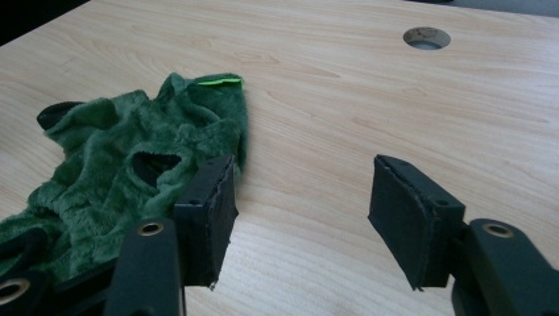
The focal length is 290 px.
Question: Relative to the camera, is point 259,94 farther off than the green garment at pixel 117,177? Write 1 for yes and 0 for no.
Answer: 1

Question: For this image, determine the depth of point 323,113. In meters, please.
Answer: About 0.258 m.

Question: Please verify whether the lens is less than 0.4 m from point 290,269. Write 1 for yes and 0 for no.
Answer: 1

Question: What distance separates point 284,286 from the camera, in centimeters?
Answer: Around 17.1 cm.

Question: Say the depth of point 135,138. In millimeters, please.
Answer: 244 mm or so.

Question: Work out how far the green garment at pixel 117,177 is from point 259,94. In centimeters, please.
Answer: Roughly 14.7 cm in a straight line.

